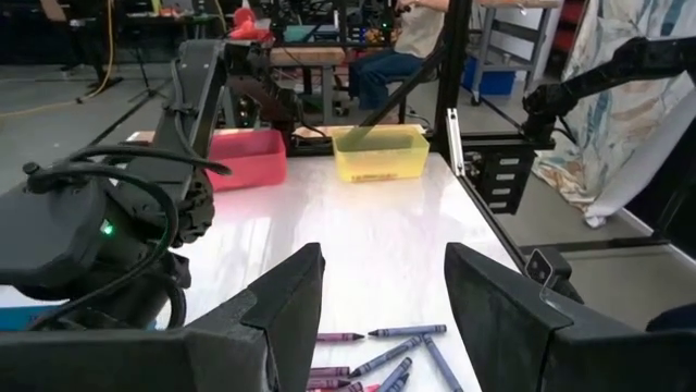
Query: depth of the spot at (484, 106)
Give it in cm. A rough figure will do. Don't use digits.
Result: Three hundred fifty-four centimetres
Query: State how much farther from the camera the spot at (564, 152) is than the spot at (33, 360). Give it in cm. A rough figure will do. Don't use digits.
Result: Two hundred thirty-six centimetres
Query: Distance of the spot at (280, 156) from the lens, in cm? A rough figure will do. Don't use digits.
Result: Sixty-eight centimetres
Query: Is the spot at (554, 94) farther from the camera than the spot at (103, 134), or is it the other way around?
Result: The spot at (103, 134)
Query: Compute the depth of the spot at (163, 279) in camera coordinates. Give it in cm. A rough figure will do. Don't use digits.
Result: Twenty-seven centimetres
